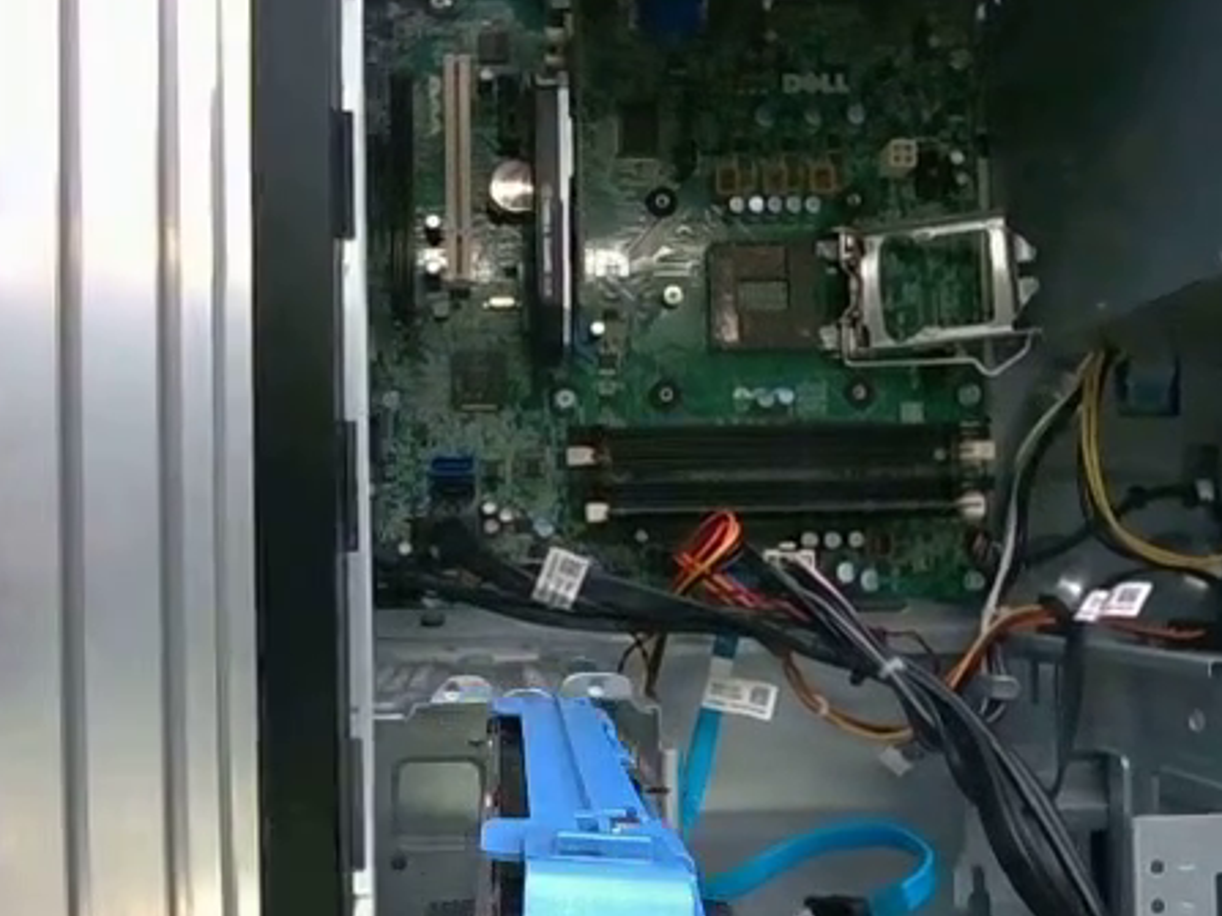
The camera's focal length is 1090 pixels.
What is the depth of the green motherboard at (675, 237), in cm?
42.5
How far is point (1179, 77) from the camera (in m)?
0.313
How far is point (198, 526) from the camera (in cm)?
43.2
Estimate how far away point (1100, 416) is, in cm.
43.0
